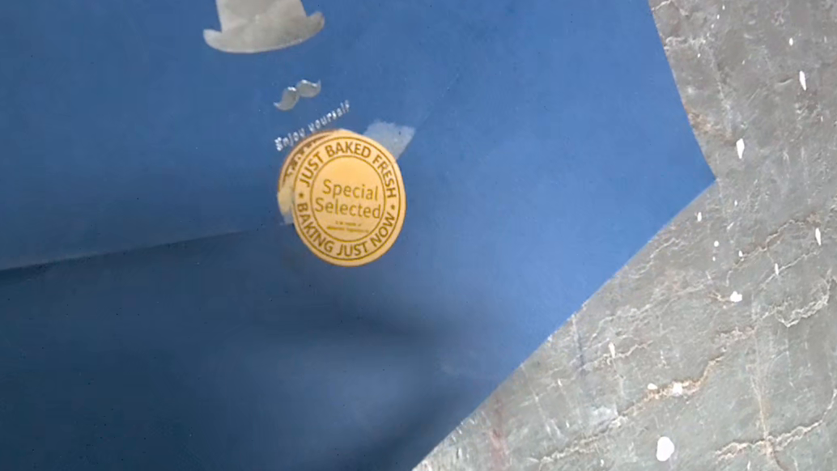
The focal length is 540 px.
Please compute the straight-line distance between the sticker seen at column 342, row 205 and the envelope seen at column 60, row 382. (Unit: millimeters) Answer in a sentence.
=> The estimated distance from the envelope to the sticker is 56 millimeters.
distance camera the envelope
(Unit: millimeters) Answer in a sentence.
=> The z-distance from the camera to the envelope is 87 millimeters.
I'm about to grab the sticker. How wide is it, in millimeters? Answer in a sentence.
=> The sticker is roughly 24 millimeters across.
